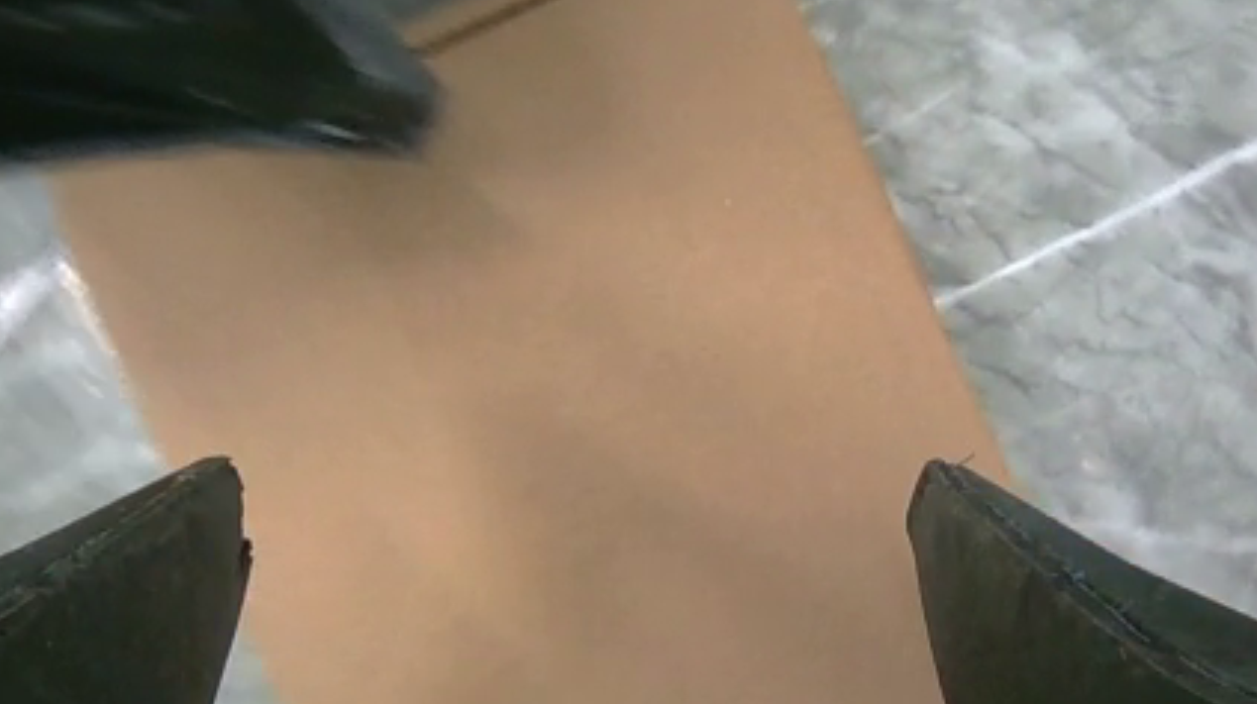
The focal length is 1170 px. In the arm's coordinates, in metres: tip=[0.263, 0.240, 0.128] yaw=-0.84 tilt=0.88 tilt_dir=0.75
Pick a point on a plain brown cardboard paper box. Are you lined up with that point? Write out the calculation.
Plain brown cardboard paper box: pixel (583, 393)
Spot straight below the gripper: (599, 445)
Error right in the picture ≈ -0.003 m
Error up in the picture ≈ 0.009 m
Picture right, in the arm's axes = (cos(yaw), sin(yaw)) = (cos(-0.84), sin(-0.84)) = (0.667, -0.745)
Picture up, in the arm's axes = (-sin(yaw), cos(yaw)) = (0.745, 0.667)
Move = error right × picture right + error up × picture up = -0.003 × (0.667, -0.745) + 0.009 × (0.745, 0.667) = (0.005, 0.008) m
Target = tip + move = (0.263, 0.240) + (0.005, 0.008) = (0.268, 0.248) m
Length of the move = √(0.005² + 0.008²) = 0.009 m
Lined up (within 0.02 m)? 0.009 < 0.02, so yes
